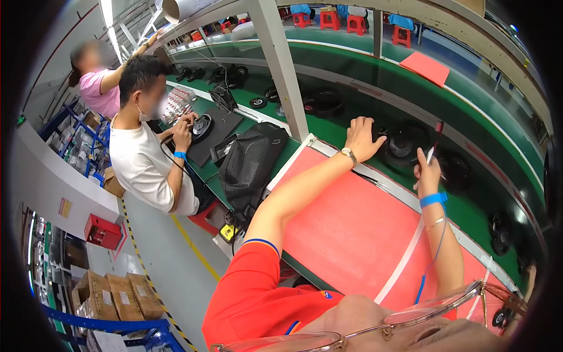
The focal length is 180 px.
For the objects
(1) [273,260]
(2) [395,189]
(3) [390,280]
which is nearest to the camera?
(1) [273,260]

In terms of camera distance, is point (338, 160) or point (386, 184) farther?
point (386, 184)

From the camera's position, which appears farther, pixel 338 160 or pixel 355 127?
pixel 355 127

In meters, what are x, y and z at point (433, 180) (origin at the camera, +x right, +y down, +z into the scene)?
(0.334, 0.001, 0.299)

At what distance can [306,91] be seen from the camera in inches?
24.95

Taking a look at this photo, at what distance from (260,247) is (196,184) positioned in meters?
0.62

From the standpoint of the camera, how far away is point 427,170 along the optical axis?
31.1 centimetres

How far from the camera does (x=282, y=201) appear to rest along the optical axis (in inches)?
13.32

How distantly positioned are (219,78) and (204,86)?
15.4cm

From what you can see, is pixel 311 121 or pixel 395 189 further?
pixel 311 121

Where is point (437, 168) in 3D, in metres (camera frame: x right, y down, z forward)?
(0.357, -0.029, 0.306)

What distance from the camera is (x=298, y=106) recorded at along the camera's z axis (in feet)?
1.46

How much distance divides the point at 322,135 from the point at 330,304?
1.549 feet

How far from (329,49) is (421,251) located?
112.2cm

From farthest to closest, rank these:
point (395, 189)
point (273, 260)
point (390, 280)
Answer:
point (395, 189) > point (390, 280) > point (273, 260)

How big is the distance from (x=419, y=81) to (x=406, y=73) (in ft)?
0.28

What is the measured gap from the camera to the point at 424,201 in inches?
12.29

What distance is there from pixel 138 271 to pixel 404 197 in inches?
88.93

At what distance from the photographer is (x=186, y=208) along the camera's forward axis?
765 mm

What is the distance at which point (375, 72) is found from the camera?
804mm

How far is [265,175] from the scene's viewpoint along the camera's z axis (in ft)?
1.61

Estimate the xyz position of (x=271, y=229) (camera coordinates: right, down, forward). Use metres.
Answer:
(-0.024, 0.089, 0.321)

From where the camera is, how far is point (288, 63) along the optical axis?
32.5 centimetres
